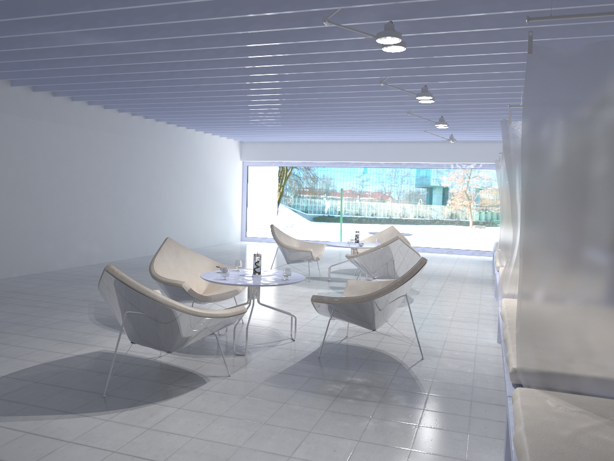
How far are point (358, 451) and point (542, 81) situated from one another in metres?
1.85

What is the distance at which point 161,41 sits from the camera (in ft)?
15.9

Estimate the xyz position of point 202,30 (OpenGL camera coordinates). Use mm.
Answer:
(-844, 1622, -4313)

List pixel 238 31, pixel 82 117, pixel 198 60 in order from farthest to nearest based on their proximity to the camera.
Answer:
1. pixel 82 117
2. pixel 198 60
3. pixel 238 31

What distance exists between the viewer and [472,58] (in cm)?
498

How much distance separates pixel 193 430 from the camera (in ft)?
8.66

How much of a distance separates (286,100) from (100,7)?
3853 mm

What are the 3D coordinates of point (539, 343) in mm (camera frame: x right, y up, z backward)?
(1022, -497, -2339)

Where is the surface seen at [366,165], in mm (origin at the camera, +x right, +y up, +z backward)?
(1375, 1486, -12256)

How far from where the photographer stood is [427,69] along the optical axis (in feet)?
17.9

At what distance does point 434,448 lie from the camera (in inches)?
99.4

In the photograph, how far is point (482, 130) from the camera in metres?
9.59

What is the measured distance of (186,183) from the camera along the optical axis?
10.8 metres

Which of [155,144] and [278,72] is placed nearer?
[278,72]

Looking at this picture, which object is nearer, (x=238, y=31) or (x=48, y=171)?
(x=238, y=31)

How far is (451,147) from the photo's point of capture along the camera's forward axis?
11.5 metres

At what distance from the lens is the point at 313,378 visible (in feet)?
11.3

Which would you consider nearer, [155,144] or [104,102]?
[104,102]

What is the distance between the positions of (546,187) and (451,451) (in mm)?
1291

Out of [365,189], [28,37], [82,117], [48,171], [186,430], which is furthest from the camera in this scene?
[365,189]

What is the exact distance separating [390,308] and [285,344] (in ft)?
3.00

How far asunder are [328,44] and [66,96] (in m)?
4.74

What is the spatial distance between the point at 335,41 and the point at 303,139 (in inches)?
296
